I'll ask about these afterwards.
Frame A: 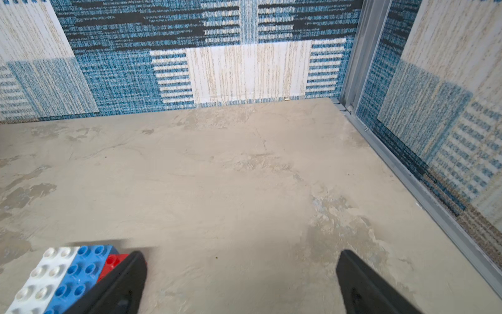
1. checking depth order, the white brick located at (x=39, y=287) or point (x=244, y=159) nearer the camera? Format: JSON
{"estimate": "white brick located at (x=39, y=287)"}
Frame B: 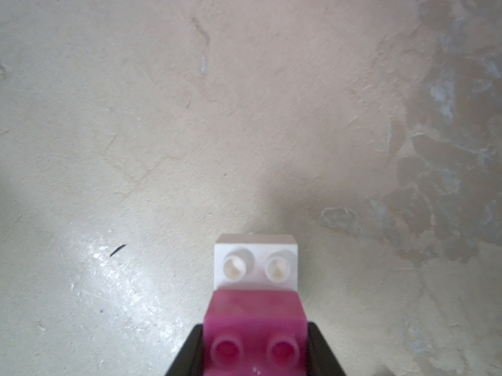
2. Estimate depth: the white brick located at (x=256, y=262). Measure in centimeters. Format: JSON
{"estimate_cm": 10.3}
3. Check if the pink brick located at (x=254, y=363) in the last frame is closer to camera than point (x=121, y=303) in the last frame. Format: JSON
{"estimate": true}
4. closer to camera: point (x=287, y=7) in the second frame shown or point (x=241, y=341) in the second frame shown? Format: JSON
{"estimate": "point (x=241, y=341) in the second frame shown"}
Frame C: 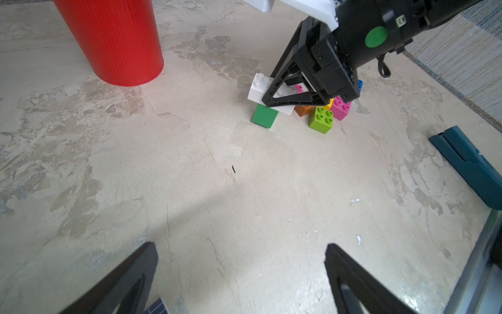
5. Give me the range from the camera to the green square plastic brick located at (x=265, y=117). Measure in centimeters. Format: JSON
{"estimate_cm": 26.7}
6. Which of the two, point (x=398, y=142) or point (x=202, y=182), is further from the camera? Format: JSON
{"estimate": "point (x=398, y=142)"}
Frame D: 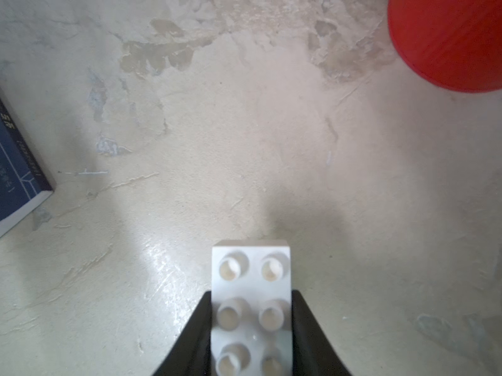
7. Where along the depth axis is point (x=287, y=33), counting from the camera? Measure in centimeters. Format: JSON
{"estimate_cm": 15.5}
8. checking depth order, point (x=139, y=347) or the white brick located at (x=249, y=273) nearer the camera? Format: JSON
{"estimate": "white brick located at (x=249, y=273)"}
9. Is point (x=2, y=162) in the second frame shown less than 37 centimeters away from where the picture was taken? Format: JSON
{"estimate": true}
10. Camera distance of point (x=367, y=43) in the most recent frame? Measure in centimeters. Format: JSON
{"estimate_cm": 14.8}
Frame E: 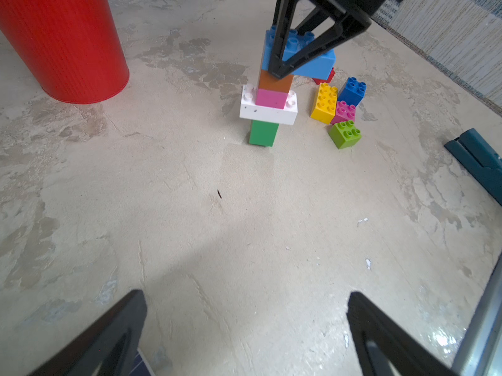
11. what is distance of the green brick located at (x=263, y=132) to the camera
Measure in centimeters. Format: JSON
{"estimate_cm": 26.3}
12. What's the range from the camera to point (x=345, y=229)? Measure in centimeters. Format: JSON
{"estimate_cm": 25.8}
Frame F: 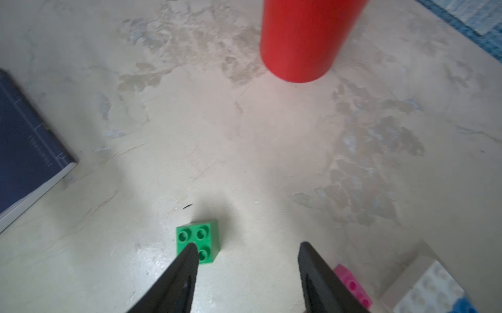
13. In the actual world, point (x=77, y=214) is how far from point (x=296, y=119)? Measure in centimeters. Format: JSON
{"estimate_cm": 28.4}
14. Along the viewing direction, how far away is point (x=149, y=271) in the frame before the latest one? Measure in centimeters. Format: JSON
{"estimate_cm": 19.9}
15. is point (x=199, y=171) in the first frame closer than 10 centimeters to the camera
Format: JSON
{"estimate": false}
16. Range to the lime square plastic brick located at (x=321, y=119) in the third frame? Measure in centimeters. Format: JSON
{"estimate_cm": 29.0}
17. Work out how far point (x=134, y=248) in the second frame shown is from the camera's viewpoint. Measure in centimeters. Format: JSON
{"estimate_cm": 16.5}
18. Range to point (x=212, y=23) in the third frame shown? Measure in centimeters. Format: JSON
{"estimate_cm": 38.7}
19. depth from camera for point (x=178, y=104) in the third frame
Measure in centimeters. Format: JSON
{"estimate_cm": 27.3}
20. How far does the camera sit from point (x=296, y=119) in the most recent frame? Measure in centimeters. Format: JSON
{"estimate_cm": 23.2}
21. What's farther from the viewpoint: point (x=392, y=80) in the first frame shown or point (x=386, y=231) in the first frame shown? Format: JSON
{"estimate": "point (x=392, y=80) in the first frame shown"}
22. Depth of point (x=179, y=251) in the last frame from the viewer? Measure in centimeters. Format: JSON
{"estimate_cm": 15.9}
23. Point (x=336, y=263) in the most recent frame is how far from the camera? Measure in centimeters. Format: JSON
{"estimate_cm": 19.1}
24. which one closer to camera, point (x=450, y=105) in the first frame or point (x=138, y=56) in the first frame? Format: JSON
{"estimate": "point (x=450, y=105) in the first frame"}
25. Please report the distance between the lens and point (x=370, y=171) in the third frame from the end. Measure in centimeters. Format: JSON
{"estimate_cm": 14.1}
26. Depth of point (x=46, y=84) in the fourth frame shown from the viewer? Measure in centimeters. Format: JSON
{"estimate_cm": 17.0}
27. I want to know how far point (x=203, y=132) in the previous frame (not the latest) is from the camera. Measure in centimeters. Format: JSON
{"estimate_cm": 28.0}
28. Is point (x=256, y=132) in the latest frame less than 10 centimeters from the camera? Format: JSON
{"estimate": false}
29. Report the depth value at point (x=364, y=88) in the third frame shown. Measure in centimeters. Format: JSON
{"estimate_cm": 39.2}
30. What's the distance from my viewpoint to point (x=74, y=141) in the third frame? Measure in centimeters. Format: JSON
{"estimate_cm": 22.0}
